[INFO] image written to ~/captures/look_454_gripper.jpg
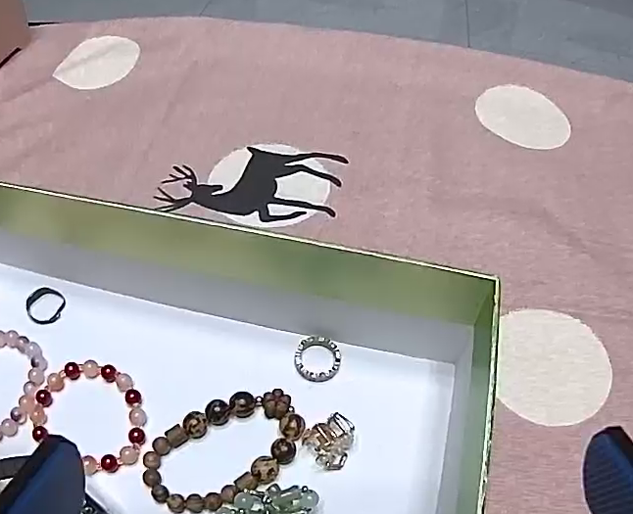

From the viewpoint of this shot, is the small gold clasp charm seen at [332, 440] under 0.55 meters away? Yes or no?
yes

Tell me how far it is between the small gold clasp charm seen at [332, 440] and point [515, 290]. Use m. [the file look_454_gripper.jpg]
approximately 0.135 meters

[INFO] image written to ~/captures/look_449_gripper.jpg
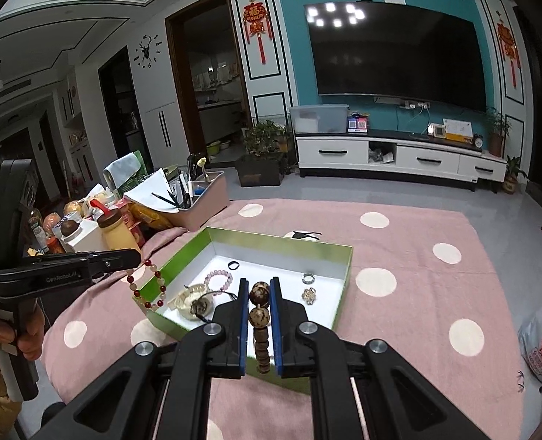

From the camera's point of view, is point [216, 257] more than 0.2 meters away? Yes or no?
yes

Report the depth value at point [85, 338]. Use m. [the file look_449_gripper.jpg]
approximately 0.272 meters

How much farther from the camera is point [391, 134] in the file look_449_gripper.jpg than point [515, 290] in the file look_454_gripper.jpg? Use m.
1.287 meters

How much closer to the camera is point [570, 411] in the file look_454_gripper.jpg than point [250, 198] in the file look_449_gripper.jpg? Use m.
1.496 meters

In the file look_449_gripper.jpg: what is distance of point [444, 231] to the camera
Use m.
approximately 0.413 meters

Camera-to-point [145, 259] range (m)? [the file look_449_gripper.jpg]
approximately 0.467 meters

